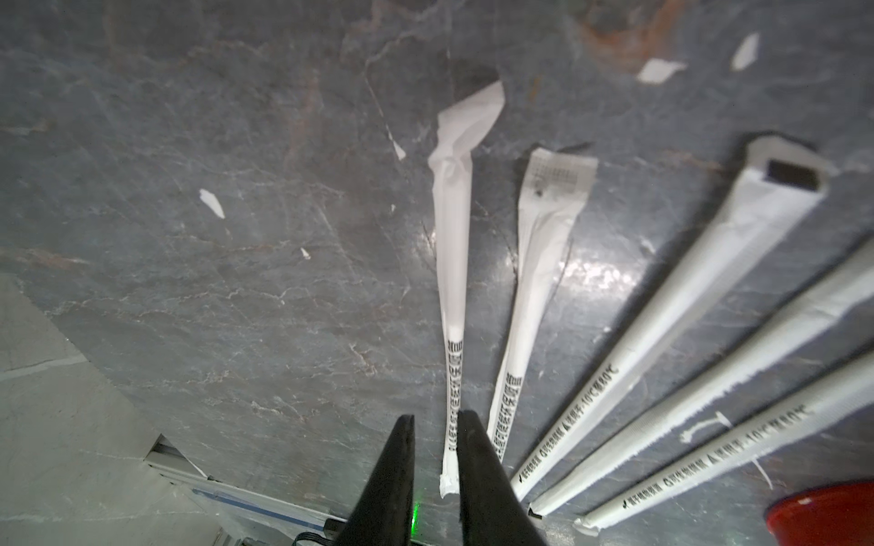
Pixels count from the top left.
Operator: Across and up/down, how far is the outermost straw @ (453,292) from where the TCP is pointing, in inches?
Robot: right: 0.2, then up: 1.3
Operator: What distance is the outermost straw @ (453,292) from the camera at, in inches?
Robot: 4.0
